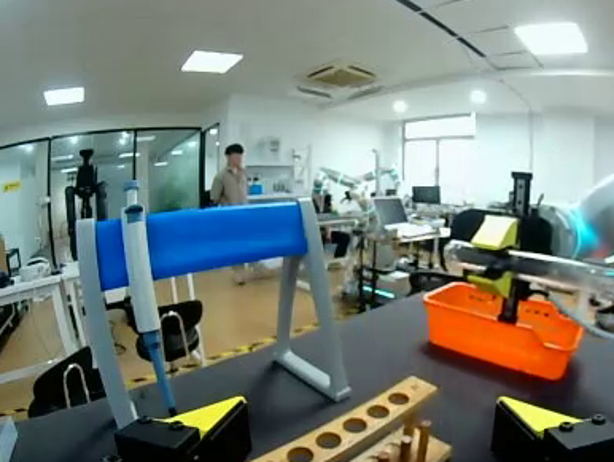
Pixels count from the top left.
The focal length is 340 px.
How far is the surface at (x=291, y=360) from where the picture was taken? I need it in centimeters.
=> 52.2 centimeters.
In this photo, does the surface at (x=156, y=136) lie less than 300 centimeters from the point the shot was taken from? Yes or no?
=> no
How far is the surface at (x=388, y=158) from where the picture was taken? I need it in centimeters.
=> The depth is 656.5 centimeters.
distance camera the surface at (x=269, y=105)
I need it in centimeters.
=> Somewhere near 502.6 centimeters.
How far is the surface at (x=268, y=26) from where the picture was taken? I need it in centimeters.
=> Maybe 279.3 centimeters.
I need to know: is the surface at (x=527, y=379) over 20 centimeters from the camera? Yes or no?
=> yes
